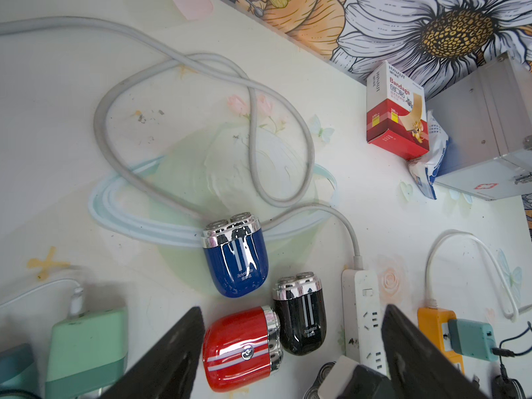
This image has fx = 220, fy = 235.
* **jaw tips to the blue shaver at x=237, y=265 forward along the approach axis (m):** 0.093
* **the blue shaver at x=237, y=265 left/right of gripper:** left
